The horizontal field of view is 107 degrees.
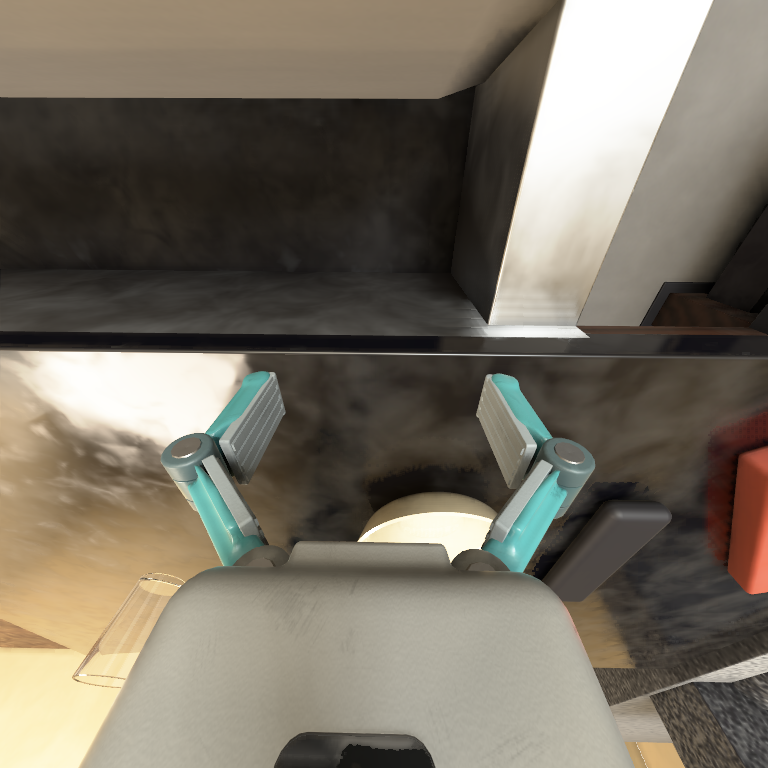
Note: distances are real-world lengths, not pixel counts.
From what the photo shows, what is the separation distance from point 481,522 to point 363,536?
0.101 meters

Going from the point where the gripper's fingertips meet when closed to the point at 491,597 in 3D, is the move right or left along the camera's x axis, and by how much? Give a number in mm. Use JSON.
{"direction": "right", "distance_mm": 20}

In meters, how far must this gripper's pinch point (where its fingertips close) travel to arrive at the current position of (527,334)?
0.107

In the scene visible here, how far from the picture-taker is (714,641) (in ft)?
1.463

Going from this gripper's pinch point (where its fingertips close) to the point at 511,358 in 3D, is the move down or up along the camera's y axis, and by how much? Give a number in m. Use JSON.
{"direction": "up", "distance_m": 0.019}

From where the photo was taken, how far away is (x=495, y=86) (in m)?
0.180

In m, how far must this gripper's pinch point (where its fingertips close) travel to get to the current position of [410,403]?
0.045

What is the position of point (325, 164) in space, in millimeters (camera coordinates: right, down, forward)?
(-52, -197, 251)

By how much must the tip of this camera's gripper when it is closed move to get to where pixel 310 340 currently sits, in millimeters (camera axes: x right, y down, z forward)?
(-42, -30, 32)

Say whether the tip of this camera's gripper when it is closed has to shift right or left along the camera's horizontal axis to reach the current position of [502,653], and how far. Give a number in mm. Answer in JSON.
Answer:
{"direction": "right", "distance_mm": 19}

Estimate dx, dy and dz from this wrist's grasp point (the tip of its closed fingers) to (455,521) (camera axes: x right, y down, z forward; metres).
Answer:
(0.063, 0.115, 0.106)

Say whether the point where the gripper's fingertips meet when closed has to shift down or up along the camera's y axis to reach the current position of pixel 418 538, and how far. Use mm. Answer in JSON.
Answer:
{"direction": "down", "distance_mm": 139}

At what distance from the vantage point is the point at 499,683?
38 millimetres

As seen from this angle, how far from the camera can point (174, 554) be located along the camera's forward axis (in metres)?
0.301

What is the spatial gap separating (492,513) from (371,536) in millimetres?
104

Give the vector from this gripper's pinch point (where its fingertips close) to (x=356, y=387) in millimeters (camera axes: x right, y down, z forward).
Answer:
(-15, -2, 34)

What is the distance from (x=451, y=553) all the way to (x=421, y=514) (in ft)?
0.370

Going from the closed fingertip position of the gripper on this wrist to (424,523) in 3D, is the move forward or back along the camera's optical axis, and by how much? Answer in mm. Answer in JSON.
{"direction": "forward", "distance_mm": 108}

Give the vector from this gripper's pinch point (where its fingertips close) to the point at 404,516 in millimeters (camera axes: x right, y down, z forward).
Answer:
(15, 84, 51)

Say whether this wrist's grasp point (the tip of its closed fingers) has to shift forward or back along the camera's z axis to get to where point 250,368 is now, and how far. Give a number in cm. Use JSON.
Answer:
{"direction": "forward", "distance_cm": 2.7}
